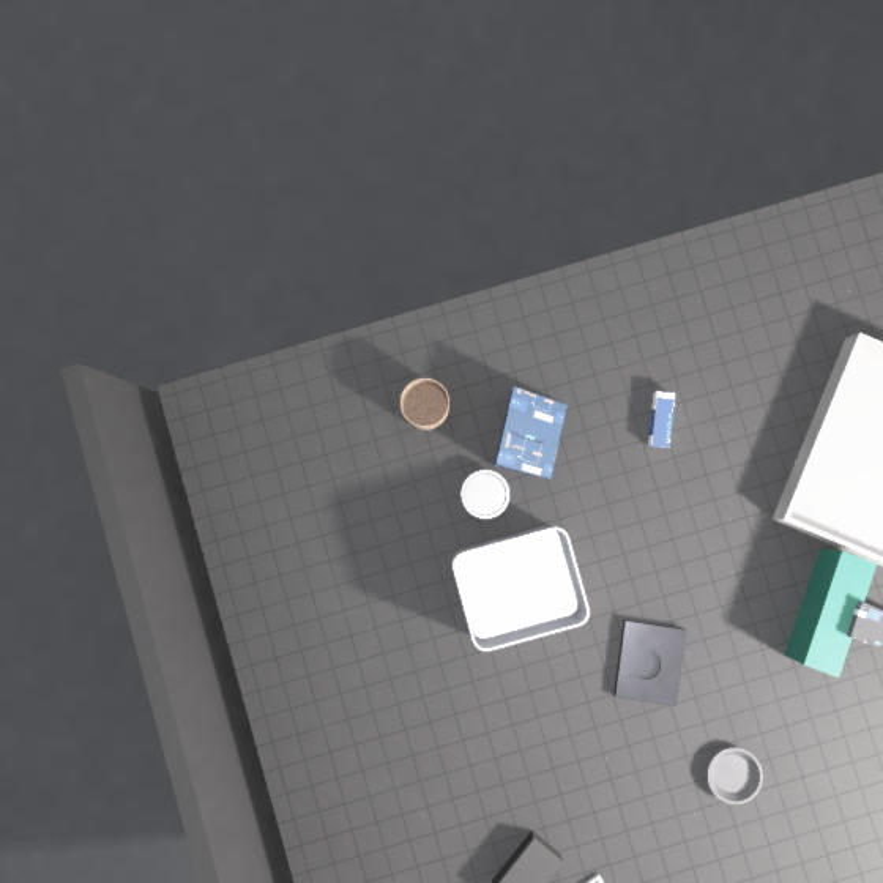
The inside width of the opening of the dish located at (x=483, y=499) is 52 mm.
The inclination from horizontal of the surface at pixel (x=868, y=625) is 29 deg.
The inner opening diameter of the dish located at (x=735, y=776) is 59 mm.
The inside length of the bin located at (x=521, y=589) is 131 mm.
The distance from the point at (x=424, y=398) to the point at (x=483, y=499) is 143 mm.
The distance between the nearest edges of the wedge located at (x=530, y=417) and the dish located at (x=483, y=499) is 8 mm.
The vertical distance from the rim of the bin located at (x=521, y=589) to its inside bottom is 75 mm.
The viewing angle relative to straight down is 4 deg.
